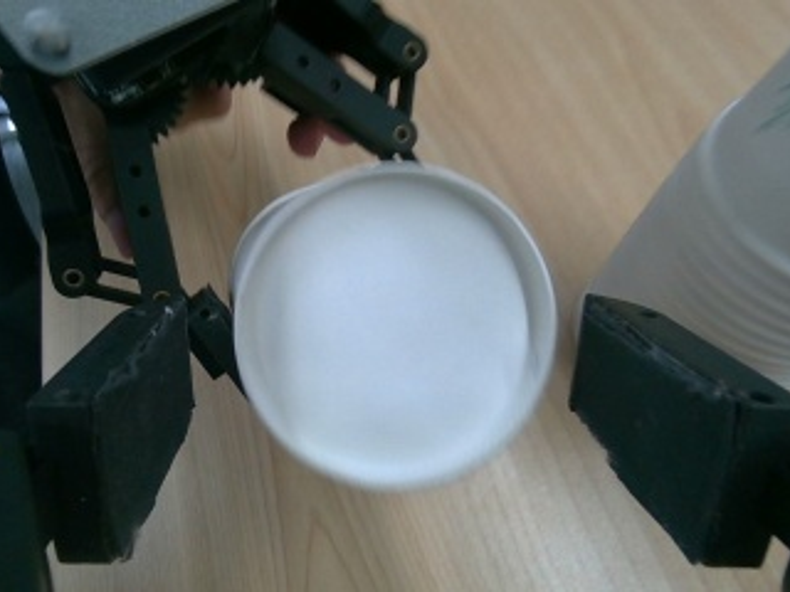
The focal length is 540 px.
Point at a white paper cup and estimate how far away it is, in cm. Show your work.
Location: (398, 398)
Opposite edges: (393, 164), (393, 487)
Apparent size = 487 - 164 = 323 px
Real size ~ 7.7 cm
Depth = focal length * real size / apparent size = 540 * 7.7 / 323 = 12.9 cm
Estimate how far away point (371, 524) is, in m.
0.19
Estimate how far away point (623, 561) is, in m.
0.18
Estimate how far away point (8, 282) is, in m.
0.47
